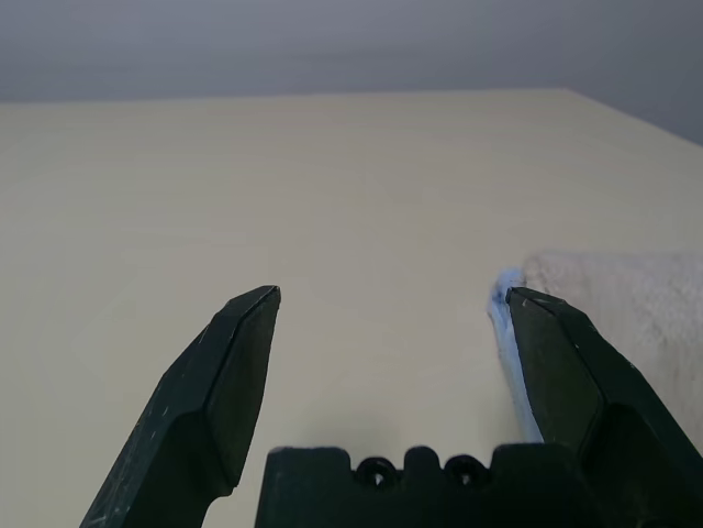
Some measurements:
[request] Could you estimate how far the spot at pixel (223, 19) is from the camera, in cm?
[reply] 78.6 centimeters
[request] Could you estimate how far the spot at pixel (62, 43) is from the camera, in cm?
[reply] 81.3 centimeters
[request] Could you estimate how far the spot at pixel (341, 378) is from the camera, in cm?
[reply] 21.8 centimeters
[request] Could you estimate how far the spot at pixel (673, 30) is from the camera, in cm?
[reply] 77.5 centimeters
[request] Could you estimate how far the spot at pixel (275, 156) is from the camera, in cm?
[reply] 53.6 centimeters
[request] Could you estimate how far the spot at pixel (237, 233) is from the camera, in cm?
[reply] 36.3 centimeters
